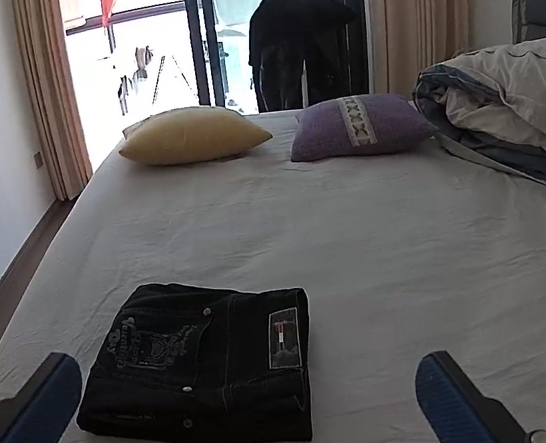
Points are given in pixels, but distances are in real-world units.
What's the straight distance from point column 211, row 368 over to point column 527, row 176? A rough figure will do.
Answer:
34 in.
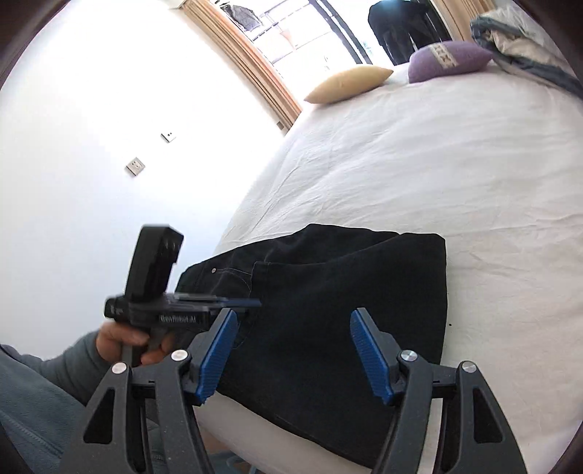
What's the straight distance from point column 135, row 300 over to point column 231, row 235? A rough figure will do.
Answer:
14 in.
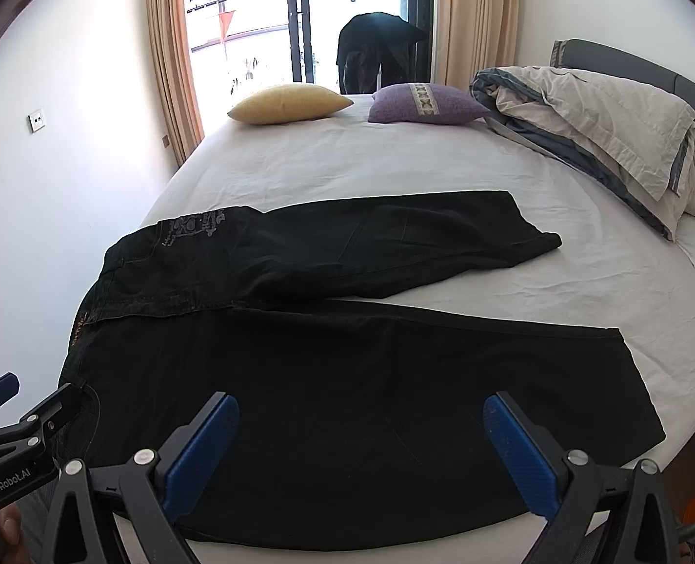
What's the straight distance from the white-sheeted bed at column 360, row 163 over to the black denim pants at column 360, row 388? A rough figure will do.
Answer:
19 in.
